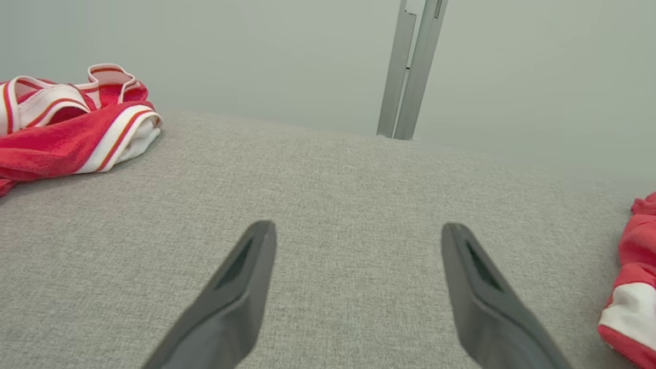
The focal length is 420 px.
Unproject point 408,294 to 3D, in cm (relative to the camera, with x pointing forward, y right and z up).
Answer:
(25.1, 5.1, -6.9)

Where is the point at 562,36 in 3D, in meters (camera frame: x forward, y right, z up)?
(0.730, 0.420, 0.265)

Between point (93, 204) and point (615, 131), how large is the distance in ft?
3.020

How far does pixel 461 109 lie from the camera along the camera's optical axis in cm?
80.2

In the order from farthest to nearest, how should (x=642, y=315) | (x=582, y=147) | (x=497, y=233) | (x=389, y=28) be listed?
(x=582, y=147) → (x=389, y=28) → (x=497, y=233) → (x=642, y=315)

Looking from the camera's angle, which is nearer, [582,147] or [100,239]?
[100,239]

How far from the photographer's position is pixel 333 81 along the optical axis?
78.6cm

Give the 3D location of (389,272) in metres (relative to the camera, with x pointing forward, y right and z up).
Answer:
(0.267, 0.041, -0.058)

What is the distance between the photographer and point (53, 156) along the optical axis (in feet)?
1.014

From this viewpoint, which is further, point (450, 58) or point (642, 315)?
point (450, 58)

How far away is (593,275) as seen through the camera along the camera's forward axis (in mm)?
285

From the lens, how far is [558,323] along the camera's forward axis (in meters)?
0.242

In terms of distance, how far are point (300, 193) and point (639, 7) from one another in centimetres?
74.4

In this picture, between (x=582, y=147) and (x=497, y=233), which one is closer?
(x=497, y=233)

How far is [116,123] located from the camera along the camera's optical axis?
0.342 metres

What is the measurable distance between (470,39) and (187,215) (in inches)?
24.89

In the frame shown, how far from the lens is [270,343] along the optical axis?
215 millimetres

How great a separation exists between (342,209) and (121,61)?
645mm

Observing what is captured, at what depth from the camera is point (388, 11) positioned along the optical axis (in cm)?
72.4

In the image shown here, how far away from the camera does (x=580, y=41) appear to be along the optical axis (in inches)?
28.81

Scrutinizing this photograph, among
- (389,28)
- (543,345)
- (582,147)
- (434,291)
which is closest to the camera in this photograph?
(543,345)

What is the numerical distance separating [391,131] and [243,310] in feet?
2.534

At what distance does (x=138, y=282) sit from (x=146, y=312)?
2.4 centimetres
